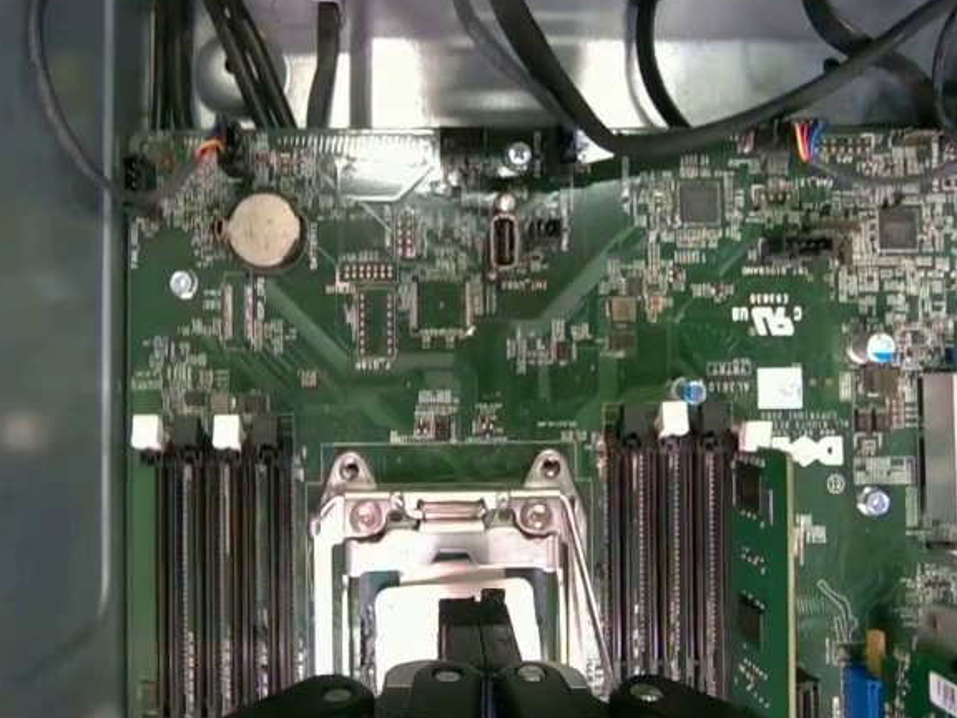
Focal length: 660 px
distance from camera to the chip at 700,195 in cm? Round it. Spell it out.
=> nineteen centimetres
